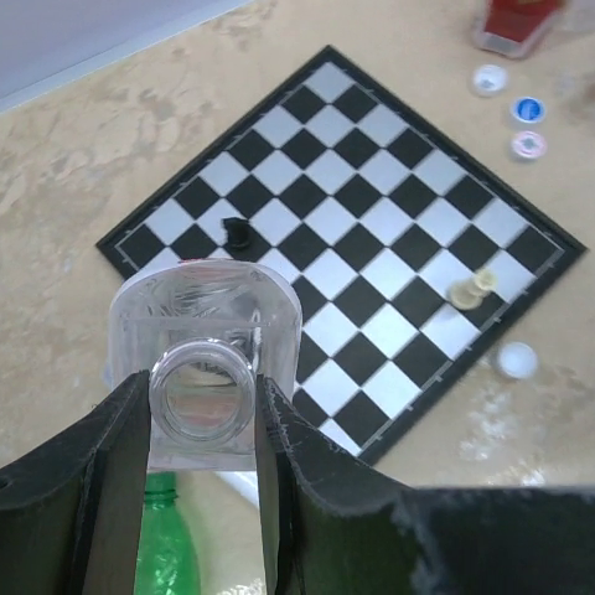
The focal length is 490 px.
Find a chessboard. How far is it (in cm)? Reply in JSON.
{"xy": [370, 236], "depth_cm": 43.9}
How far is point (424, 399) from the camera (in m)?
0.401
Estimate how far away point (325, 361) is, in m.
0.416
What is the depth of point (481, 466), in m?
0.403
